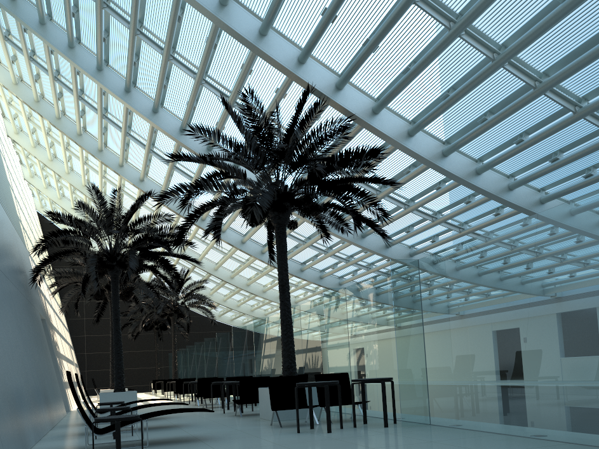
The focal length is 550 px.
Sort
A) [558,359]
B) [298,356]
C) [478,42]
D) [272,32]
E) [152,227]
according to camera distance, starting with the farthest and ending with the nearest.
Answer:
[152,227] → [298,356] → [272,32] → [478,42] → [558,359]

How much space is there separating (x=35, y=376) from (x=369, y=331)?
23.1ft

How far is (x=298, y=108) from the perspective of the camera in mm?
11936

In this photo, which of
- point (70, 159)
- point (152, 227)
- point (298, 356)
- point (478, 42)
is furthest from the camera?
point (70, 159)

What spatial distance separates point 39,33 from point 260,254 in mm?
11229

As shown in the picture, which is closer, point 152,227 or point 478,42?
point 478,42

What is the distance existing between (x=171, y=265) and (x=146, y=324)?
64.9ft

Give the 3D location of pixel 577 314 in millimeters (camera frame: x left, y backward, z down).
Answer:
(-3003, -5937, 967)

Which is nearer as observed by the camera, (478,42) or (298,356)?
(478,42)

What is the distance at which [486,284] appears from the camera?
737cm

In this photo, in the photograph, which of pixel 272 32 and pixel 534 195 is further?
pixel 534 195

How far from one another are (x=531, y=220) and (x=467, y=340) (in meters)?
1.92

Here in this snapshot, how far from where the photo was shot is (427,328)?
28.2ft

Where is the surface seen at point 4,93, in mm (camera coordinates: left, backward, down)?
(12297, -24385, -5344)

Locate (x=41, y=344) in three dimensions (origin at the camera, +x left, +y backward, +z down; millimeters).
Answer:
(6999, -14611, 3212)

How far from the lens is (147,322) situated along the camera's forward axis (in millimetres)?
34741

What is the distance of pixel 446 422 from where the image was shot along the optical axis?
7944 millimetres

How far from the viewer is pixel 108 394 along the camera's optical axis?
1461 centimetres

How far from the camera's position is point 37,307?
16.9 m

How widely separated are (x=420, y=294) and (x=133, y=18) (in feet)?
32.8

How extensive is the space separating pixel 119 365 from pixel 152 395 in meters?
15.5

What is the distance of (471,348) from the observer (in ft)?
24.8

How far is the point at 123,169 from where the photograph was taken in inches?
907
